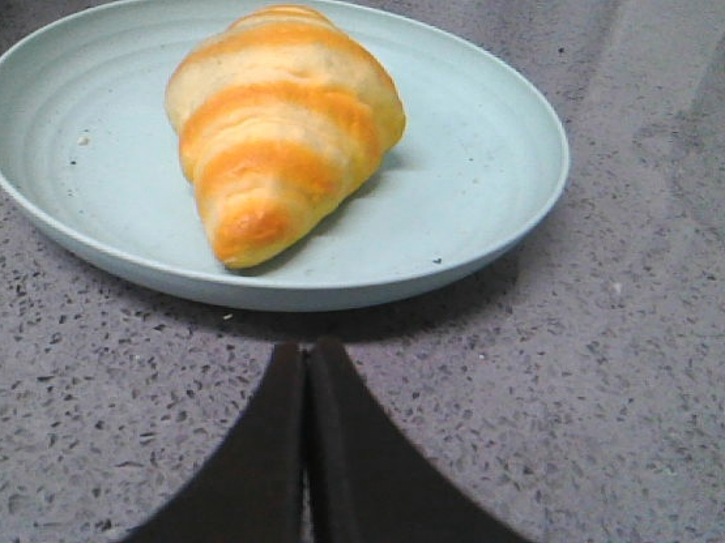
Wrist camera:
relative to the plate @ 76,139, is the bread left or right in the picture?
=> right
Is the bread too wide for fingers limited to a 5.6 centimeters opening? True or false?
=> true
